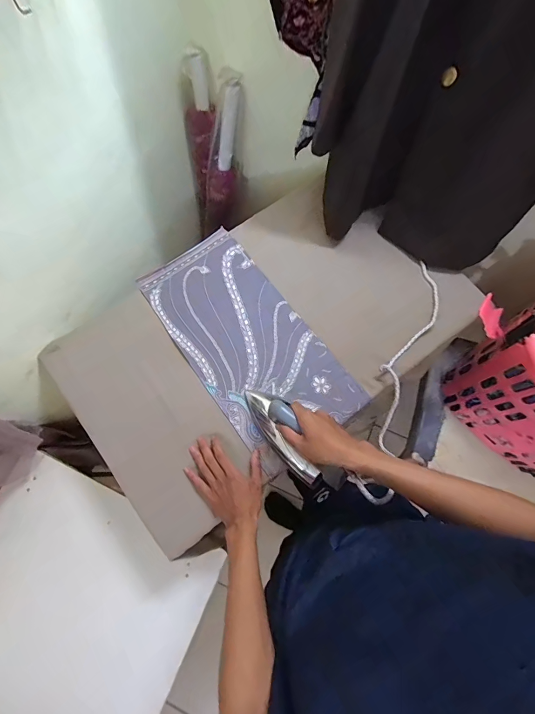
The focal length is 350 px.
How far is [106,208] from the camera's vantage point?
0.721 meters

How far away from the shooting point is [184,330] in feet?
2.289

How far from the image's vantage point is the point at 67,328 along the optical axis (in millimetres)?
731

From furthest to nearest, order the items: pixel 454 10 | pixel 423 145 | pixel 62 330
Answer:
pixel 62 330, pixel 423 145, pixel 454 10

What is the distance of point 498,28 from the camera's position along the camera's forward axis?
0.443 meters

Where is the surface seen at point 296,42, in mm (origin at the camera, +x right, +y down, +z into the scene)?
(47, -520, 602)

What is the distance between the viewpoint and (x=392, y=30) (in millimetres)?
469

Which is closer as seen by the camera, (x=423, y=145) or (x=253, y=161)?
(x=423, y=145)

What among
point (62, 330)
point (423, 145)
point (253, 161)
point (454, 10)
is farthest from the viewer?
point (253, 161)

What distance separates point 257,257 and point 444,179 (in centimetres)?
37.3

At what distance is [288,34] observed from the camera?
58.9 centimetres

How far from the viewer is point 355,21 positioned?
47.4 centimetres

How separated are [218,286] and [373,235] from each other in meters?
0.352

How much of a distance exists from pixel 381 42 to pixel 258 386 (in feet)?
1.738

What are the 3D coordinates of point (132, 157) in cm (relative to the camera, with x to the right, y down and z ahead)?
(-28.2, -41.3, 73.0)

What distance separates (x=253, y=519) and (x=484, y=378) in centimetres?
63.5

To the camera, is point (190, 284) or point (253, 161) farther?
point (253, 161)

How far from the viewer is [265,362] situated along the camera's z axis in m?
0.678

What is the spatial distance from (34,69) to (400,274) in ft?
2.277

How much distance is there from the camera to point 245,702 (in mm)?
332

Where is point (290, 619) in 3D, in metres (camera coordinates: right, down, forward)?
(0.028, 0.329, 0.425)

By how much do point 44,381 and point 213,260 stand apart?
1.426ft

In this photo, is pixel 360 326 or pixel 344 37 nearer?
pixel 344 37
